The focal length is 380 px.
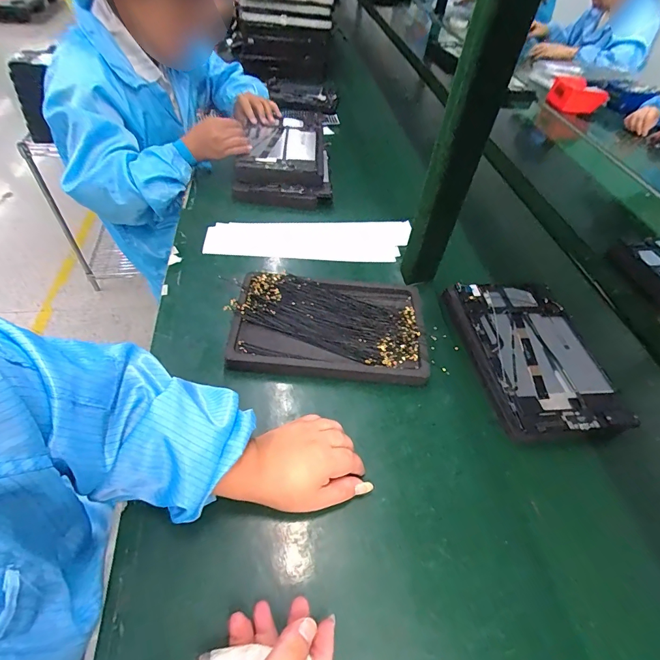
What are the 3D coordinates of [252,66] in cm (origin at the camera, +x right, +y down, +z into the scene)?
(-20.9, -71.2, 103.6)

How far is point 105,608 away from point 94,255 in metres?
1.536

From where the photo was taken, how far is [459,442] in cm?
42.9

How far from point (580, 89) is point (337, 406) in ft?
4.043

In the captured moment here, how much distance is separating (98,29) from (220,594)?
902 mm

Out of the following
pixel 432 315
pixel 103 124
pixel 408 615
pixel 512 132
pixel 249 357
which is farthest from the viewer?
pixel 512 132

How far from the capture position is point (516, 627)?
1.053 feet

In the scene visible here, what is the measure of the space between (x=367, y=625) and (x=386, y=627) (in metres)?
0.016

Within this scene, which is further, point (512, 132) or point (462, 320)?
point (512, 132)

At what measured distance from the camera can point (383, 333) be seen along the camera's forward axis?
0.500 metres

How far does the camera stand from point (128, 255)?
3.087 feet

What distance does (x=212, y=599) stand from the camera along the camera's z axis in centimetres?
32.1

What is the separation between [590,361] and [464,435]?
209mm

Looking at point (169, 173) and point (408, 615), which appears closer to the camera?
point (408, 615)

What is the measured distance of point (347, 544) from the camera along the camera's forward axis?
0.352 metres

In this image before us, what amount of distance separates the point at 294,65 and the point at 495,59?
2.862 feet

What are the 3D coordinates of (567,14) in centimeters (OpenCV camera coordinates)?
(86.0, -114.1, 138.6)

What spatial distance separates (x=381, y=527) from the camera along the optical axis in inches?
14.34

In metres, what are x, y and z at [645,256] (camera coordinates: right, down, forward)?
(0.537, -0.125, 0.652)

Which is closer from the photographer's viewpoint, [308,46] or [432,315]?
[432,315]

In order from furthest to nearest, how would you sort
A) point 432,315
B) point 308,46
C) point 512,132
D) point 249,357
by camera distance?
point 512,132 > point 308,46 > point 432,315 > point 249,357

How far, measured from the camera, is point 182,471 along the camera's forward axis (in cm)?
30.6

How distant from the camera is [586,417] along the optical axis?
1.443ft
